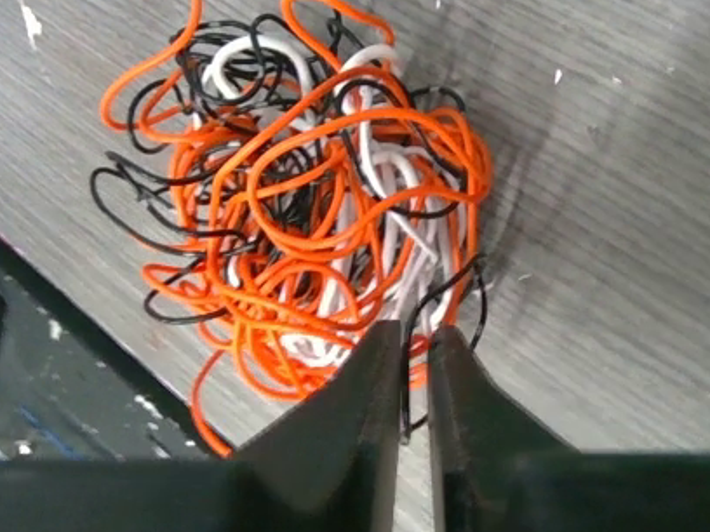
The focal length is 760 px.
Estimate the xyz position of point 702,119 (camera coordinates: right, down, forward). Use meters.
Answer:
(0.071, -0.030, 0.147)

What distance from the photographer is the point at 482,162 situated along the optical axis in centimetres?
17.0

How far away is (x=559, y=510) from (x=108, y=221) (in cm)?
26.9

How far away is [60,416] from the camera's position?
345 mm

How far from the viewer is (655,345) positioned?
0.553 ft

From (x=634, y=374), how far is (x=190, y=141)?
119 mm

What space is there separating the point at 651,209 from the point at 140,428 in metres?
0.23

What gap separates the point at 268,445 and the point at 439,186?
3.46 inches

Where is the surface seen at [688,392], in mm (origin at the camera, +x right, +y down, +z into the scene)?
(77, 29, 167)

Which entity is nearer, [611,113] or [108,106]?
[611,113]

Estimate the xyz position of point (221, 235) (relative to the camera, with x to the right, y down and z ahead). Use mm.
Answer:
(-30, -7, 174)

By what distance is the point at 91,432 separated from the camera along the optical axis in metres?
0.33

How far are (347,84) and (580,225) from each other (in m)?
0.06

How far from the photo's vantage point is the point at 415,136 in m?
0.17

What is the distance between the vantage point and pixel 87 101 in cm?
26.8

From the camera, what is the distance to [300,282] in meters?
0.17

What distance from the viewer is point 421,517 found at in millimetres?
232

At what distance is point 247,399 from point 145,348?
0.171 ft

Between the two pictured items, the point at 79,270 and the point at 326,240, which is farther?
the point at 79,270

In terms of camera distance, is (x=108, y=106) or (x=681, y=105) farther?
(x=108, y=106)

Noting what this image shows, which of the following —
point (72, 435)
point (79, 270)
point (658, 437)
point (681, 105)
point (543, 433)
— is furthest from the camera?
point (72, 435)

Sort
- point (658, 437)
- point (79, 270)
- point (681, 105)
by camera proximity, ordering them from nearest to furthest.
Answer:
point (681, 105)
point (658, 437)
point (79, 270)

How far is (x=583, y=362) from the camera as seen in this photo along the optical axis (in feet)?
0.59
